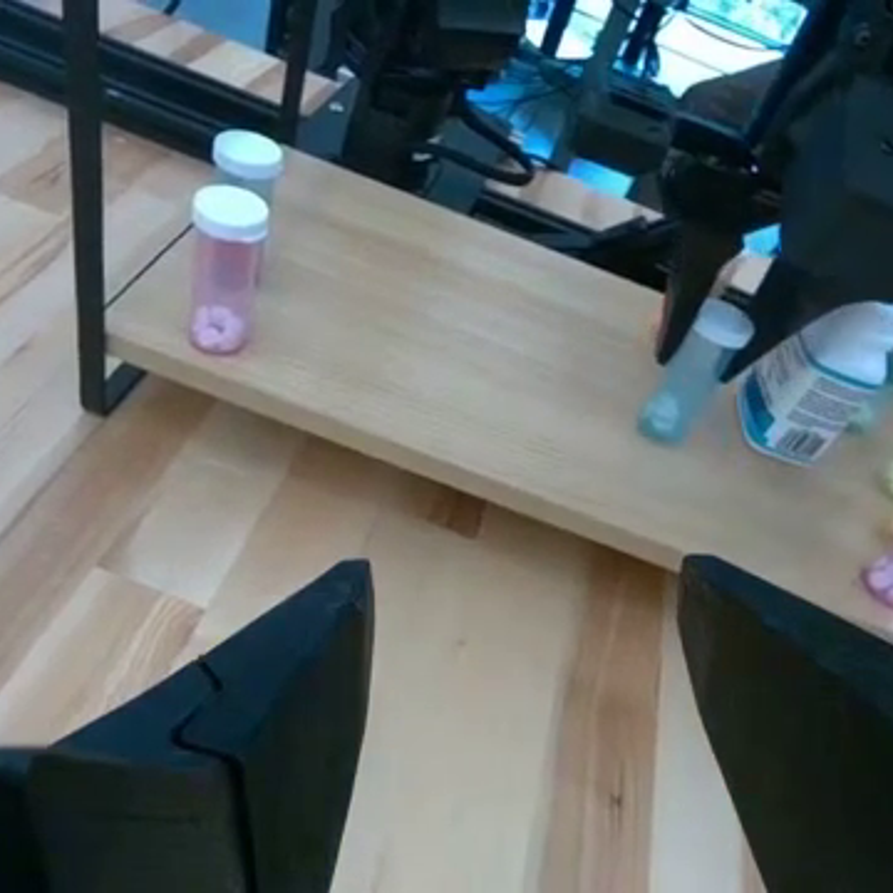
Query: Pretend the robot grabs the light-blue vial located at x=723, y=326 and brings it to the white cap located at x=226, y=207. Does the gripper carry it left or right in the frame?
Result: Left
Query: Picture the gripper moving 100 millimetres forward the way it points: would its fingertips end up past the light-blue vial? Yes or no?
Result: No
